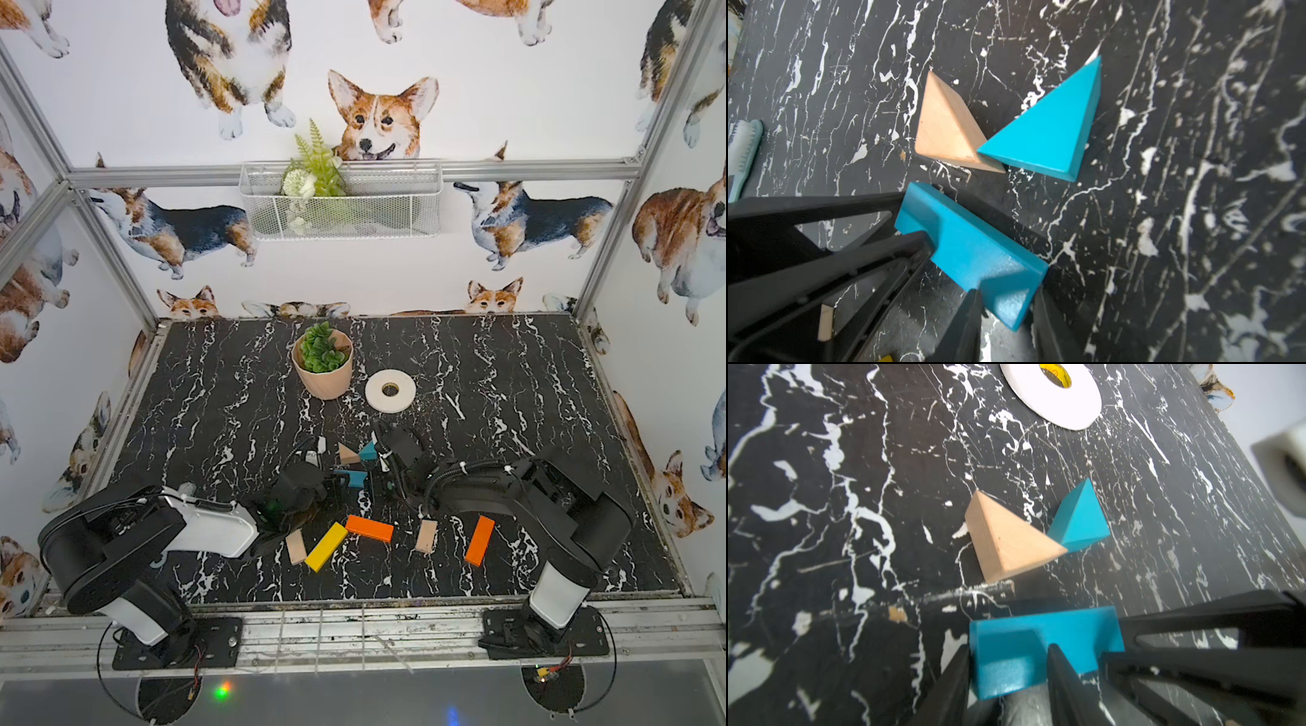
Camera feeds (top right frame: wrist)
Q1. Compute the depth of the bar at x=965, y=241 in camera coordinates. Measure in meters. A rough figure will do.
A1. Estimated at 0.09 meters.

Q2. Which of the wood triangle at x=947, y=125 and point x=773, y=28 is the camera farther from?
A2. Point x=773, y=28 is farther.

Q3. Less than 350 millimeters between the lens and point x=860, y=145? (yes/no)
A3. yes

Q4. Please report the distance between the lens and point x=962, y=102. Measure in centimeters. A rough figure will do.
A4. I'd estimate 12 centimeters.

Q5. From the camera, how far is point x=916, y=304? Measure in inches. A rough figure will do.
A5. Roughly 5 inches.

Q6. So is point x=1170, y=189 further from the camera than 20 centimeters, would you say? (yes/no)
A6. no

